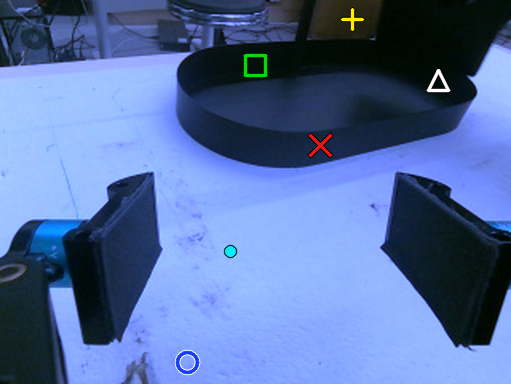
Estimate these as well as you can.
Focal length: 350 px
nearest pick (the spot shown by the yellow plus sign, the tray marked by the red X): the tray marked by the red X
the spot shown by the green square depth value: 35.0 centimeters
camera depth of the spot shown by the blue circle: 14.0 centimeters
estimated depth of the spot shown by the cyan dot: 18.5 centimeters
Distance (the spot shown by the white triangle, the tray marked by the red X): 21.9 centimeters
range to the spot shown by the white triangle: 37.7 centimeters
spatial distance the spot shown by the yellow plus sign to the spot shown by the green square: 242.5 centimeters
